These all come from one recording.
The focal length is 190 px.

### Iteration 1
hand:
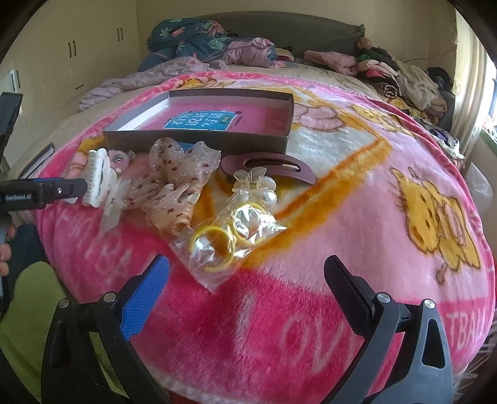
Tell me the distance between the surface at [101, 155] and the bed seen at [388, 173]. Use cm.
roughly 39.4 centimeters
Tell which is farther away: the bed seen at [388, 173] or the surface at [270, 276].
the bed seen at [388, 173]
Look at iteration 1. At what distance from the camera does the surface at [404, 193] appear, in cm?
roughly 19.7 centimeters

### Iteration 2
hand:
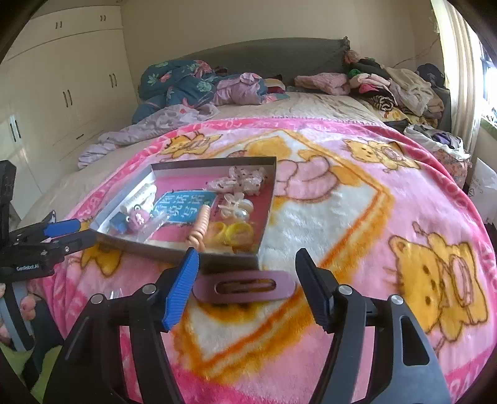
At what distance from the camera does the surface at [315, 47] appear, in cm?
roughly 133.5 centimeters
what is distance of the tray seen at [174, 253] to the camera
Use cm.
roughly 20.2 centimeters
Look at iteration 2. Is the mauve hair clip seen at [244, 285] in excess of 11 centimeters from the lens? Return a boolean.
true
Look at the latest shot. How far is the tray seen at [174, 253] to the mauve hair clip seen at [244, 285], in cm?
roughly 8.7 centimeters
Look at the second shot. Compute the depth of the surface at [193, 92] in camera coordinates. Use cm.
roughly 112.8 centimeters
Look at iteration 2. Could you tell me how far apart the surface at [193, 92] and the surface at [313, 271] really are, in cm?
roughly 137.6 centimeters
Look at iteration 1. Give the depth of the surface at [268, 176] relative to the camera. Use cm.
roughly 19.3 centimeters
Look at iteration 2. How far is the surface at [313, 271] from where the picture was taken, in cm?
roughly 8.7 centimeters
